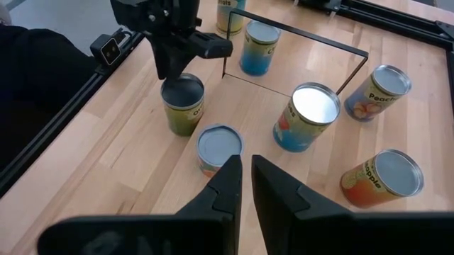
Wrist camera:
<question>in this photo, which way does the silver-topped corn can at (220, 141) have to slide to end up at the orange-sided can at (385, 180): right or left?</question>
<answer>right</answer>
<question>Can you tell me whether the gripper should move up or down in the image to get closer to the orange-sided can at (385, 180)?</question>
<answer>down</answer>
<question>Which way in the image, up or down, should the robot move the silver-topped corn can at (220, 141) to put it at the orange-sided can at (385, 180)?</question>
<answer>down</answer>
